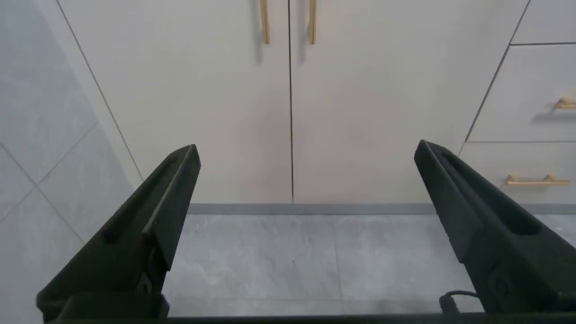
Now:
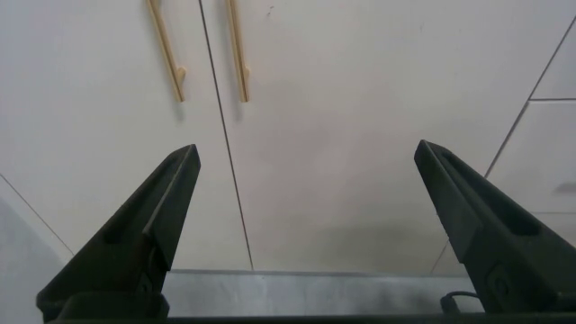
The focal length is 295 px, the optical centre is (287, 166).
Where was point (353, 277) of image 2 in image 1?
[371, 214]
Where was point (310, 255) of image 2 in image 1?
[341, 184]
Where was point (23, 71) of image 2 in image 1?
[160, 20]
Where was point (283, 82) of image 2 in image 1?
[341, 29]
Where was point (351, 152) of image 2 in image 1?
[383, 86]
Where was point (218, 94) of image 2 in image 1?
[293, 38]
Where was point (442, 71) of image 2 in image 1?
[450, 22]
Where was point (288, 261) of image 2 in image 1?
[323, 191]
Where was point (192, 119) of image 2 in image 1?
[271, 58]
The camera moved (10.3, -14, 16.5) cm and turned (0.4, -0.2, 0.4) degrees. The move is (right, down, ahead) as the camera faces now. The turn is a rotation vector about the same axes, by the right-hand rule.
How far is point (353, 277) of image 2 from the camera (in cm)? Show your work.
In image 1: (371, 214)
Lens distortion: small
With the camera's turn undone = (371, 214) rotated by (-0.4, 0.2, -0.4) degrees = (373, 216)
Disparity in y = 216 - 277 = -61 px
Pixels from centre = 216 - 166 = 50 px
Depth = (focal length * move down - pixels from centre * move ahead) / disparity = (295 * (-14) - 50 * 16.5) / (-61) = (-4130 - 825) / (-61) = -4955 / (-61) = 81.2 cm
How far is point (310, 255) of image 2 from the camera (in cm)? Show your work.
In image 1: (341, 184)
Lens distortion: small
With the camera's turn undone = (341, 184) rotated by (-0.4, 0.2, -0.4) degrees = (342, 186)
Disparity in y = 186 - 255 = -69 px
Pixels from centre = 186 - 166 = 20 px
Depth = (focal length * move down - pixels from centre * move ahead) / disparity = (295 * (-14) - 20 * 16.5) / (-69) = (-4130 - 330) / (-69) = -4460 / (-69) = 64.6 cm
